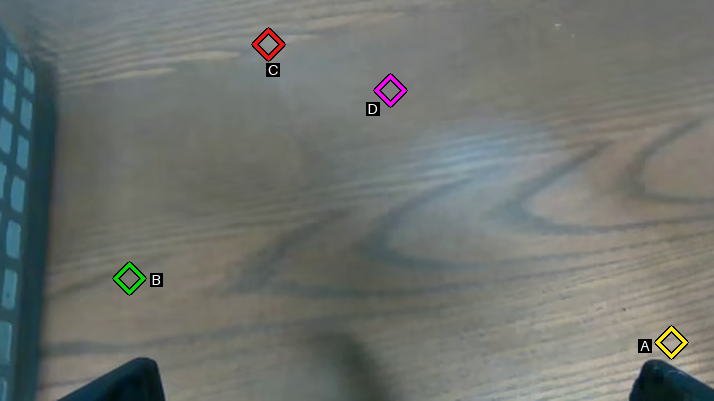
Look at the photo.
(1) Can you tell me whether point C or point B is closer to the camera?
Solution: Point B
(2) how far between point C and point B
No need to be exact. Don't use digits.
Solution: Twenty-four centimetres
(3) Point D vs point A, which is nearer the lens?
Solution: Point A
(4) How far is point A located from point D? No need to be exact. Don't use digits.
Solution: Twenty-nine centimetres
